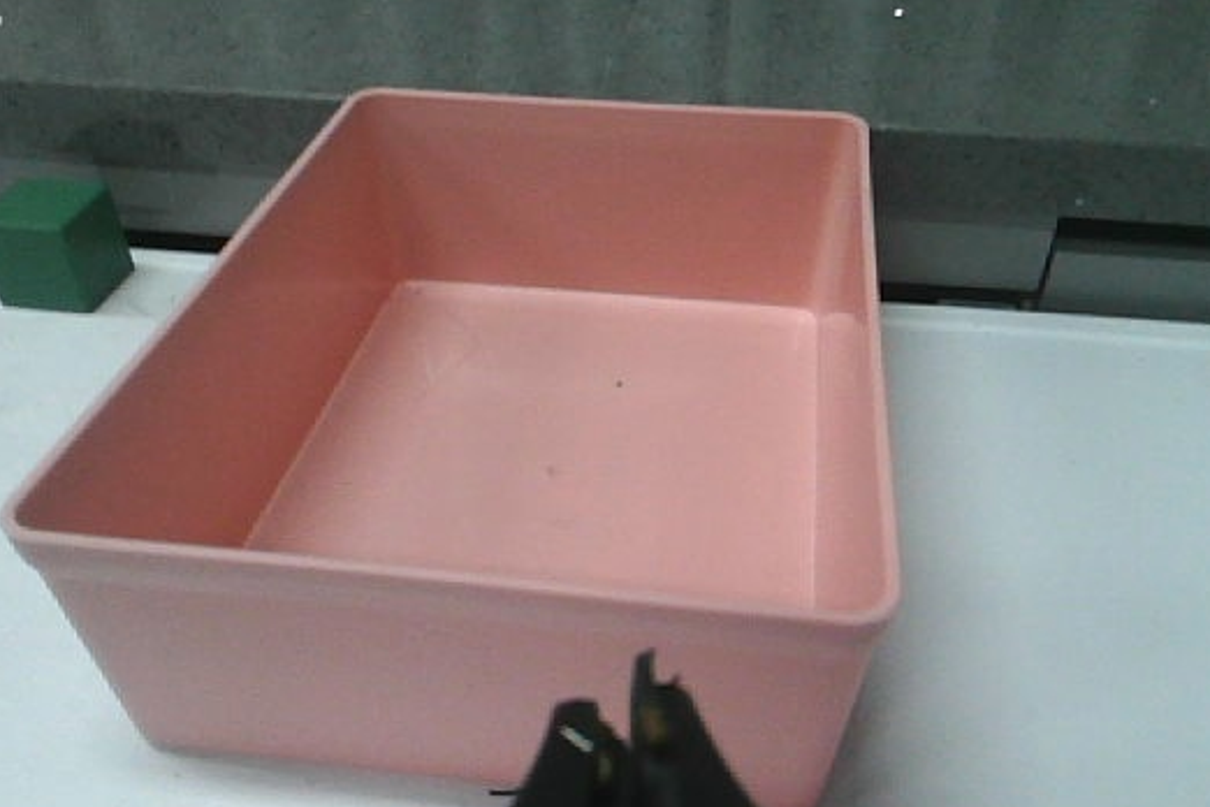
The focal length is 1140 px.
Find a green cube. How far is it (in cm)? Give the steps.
Location: (52, 244)
Edges: (52, 179), (52, 307)
Apparent size = 307 - 179 = 128 px
Real size ~ 6.4 cm
Depth = focal length * real size / apparent size = 1140 * 6.4 / 128 = 57.0 cm
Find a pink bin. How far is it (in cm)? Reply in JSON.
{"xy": [511, 411], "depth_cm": 50.8}
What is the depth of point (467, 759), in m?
0.348
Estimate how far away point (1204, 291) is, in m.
0.566
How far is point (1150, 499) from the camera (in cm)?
46.8
